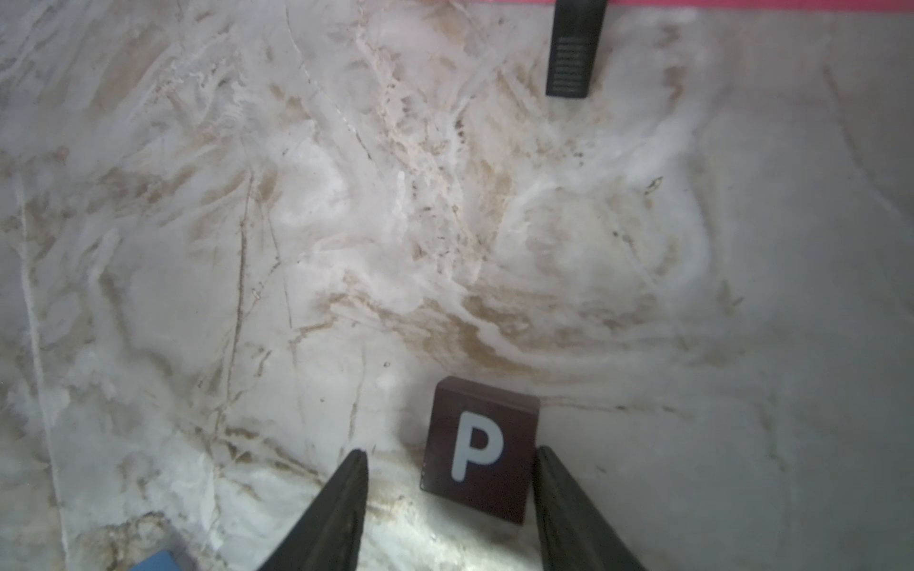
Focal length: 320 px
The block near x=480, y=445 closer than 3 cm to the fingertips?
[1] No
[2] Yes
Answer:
2
